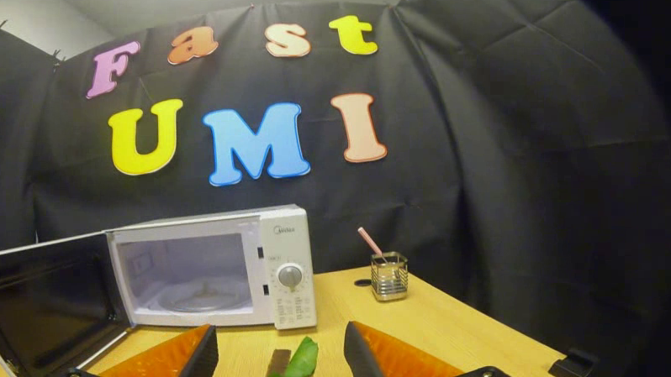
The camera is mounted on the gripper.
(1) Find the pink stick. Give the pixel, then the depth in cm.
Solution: 370,242, 61.1 cm
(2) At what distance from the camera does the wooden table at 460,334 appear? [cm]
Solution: about 35.4 cm
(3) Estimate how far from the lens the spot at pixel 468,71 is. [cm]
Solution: about 76.1 cm
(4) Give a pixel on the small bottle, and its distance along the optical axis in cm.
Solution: not in this picture
